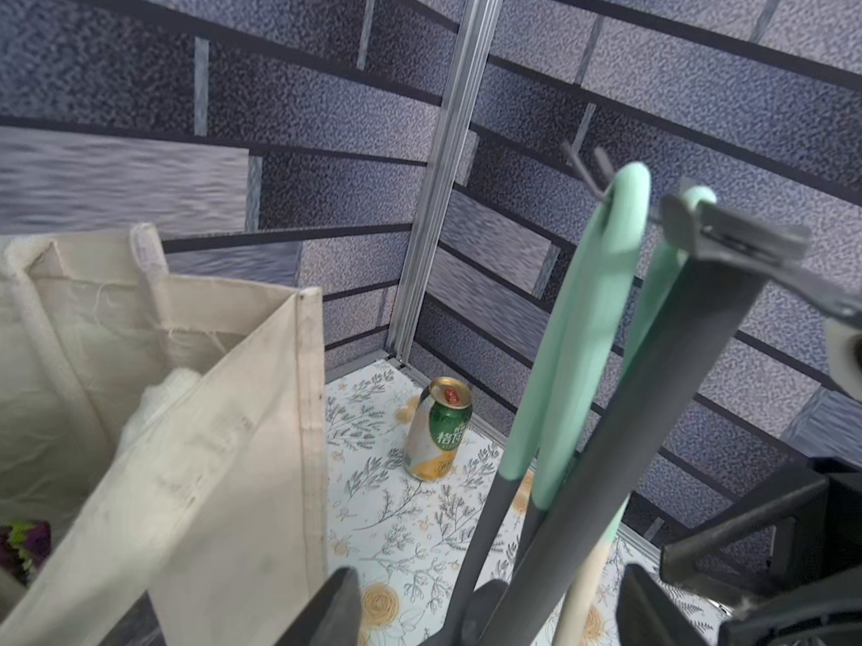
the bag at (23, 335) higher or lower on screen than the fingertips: higher
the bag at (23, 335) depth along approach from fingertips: 7in
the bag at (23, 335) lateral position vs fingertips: 11in left
